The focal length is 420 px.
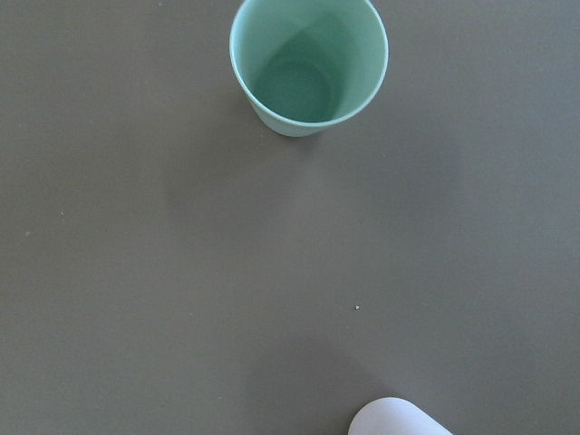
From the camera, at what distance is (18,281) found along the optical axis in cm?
27.1

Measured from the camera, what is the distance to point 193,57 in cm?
28.0

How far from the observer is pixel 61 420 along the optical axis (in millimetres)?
273

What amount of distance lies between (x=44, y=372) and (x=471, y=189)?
311mm

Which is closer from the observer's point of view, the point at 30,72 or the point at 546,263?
the point at 30,72

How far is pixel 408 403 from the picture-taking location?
0.926 feet

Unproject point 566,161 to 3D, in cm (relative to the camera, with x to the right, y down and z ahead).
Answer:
(19.7, -4.2, 29.9)

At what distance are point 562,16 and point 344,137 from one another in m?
0.181

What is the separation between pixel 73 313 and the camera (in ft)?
0.899

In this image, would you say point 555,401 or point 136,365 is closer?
point 136,365

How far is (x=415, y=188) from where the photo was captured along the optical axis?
0.955ft

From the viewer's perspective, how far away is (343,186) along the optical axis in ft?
0.943

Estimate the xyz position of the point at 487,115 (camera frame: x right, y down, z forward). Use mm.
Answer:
(138, -73, 295)

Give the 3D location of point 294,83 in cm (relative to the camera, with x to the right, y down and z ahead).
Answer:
(0.3, -9.2, 28.4)

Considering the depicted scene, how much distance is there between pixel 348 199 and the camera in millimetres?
288

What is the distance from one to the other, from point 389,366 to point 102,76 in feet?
0.894

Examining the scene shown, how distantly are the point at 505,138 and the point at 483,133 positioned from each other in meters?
0.016

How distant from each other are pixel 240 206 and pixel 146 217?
0.203 feet

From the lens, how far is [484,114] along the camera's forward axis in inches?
11.60

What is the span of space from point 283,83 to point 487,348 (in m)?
0.231
